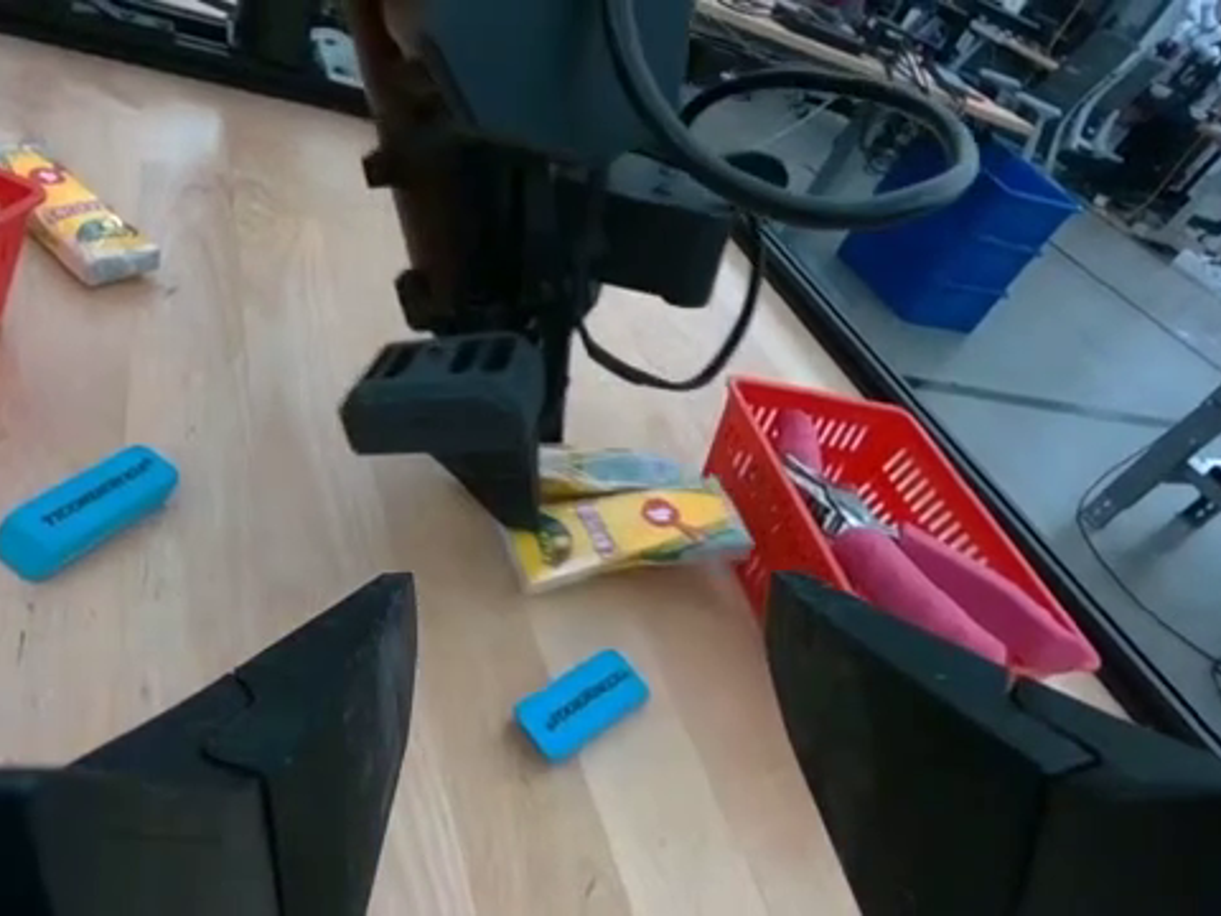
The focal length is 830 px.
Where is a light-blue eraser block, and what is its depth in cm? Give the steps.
Position in the image: (118, 492)
Endpoints: (3, 561), (165, 460)
Span in pixels = sqrt((165 - 3)**2 + (561 - 460)**2) = 191 px
Actual span ~ 5.8 cm
Distance from the camera = focal length * actual span / span in pixels = 830 * 5.8 / 191 = 25.2 cm
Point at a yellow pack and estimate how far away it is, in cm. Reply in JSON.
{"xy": [103, 250], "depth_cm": 35.4}
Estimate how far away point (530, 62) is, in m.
0.18
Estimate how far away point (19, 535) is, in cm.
25.0
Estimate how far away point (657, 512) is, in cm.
33.9
